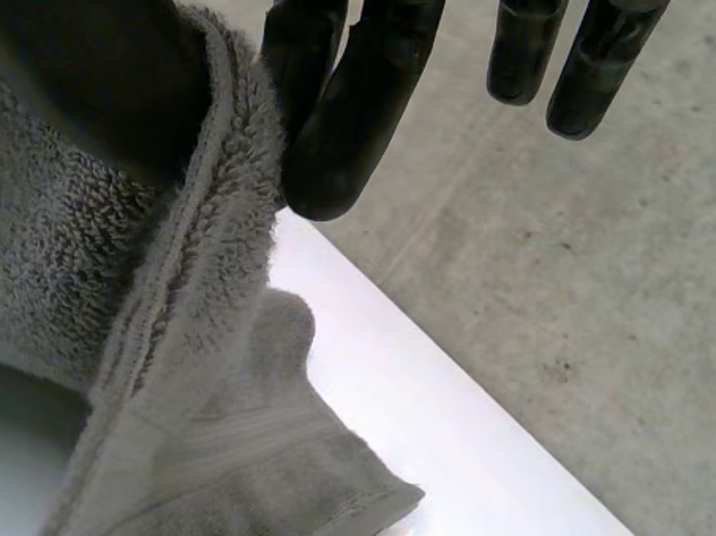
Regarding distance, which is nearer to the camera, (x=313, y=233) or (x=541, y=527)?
(x=541, y=527)

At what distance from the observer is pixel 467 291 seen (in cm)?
67.4

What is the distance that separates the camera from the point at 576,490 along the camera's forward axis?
59.7 centimetres

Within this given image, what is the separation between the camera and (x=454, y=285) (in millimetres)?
681

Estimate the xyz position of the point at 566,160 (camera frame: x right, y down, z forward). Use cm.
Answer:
(20.3, -10.5, 62.0)

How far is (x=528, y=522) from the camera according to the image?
0.499 m

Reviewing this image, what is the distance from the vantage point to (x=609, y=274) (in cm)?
60.3

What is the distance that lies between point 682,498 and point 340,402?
1.132ft

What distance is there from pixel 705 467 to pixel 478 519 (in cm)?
24.8

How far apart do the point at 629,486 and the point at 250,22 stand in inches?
27.34

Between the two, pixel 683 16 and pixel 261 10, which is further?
pixel 261 10

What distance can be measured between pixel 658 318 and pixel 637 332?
0.022m

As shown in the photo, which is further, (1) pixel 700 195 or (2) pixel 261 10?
(2) pixel 261 10

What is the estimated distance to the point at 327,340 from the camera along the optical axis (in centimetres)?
53.8

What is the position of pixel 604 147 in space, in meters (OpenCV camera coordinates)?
(0.233, -0.114, 0.603)

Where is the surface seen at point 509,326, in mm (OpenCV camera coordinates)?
(156, 61, 652)

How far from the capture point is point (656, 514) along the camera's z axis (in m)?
0.588

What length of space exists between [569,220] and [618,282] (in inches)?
2.93

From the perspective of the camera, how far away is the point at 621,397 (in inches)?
23.63

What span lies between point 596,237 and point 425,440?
26.3 centimetres

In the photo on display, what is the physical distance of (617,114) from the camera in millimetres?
597
